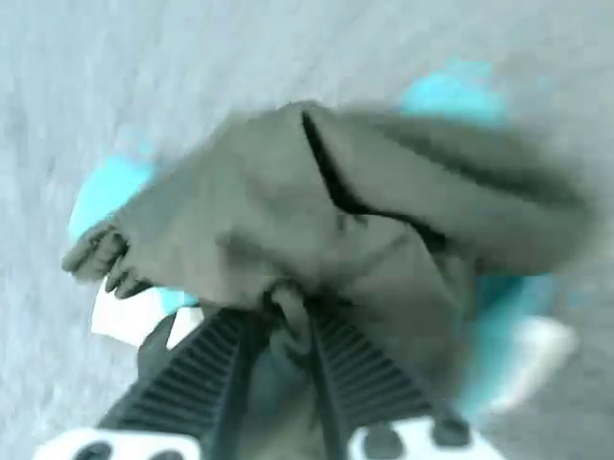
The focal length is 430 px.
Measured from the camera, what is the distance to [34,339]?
0.923 ft

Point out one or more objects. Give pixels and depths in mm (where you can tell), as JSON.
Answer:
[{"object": "teal shirt", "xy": [103, 187]}, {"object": "dark grey shirt", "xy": [317, 210], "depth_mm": 117}]

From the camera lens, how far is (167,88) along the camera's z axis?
265mm

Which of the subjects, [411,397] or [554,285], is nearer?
[411,397]

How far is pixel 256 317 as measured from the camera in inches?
4.65

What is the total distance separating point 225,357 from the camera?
0.330ft

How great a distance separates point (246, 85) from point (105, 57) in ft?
0.322

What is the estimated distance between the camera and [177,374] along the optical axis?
93mm

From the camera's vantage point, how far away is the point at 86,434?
0.240ft

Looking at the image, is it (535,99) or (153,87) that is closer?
(535,99)

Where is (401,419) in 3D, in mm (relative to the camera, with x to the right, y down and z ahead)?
(18, 35, 81)

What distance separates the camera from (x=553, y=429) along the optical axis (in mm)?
225

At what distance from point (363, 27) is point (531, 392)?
219mm

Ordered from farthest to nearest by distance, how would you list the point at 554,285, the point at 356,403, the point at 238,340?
the point at 554,285 → the point at 238,340 → the point at 356,403

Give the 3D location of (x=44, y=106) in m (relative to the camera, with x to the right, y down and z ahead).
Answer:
(-0.169, -0.081, 0.282)

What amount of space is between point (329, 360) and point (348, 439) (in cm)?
2.4

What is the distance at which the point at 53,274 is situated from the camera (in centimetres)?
28.1

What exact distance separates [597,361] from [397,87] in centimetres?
18.1
